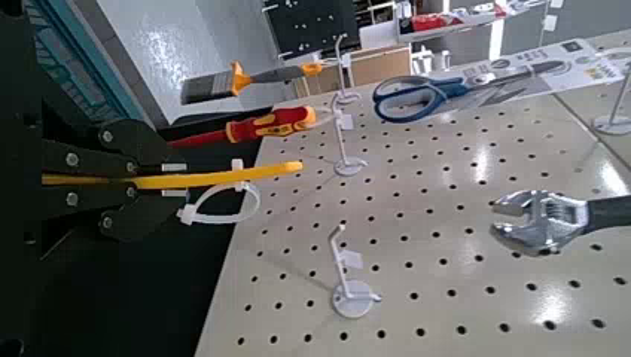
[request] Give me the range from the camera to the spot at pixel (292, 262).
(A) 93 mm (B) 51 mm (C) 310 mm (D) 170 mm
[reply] C
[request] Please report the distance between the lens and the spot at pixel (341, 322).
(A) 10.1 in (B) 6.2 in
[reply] A
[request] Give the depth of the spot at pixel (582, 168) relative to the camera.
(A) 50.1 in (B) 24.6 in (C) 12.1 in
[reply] C
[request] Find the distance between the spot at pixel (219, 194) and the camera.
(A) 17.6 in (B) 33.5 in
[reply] A
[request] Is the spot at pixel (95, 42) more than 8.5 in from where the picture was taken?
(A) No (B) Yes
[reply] B
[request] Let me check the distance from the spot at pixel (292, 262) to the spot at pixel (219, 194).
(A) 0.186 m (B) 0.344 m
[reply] A
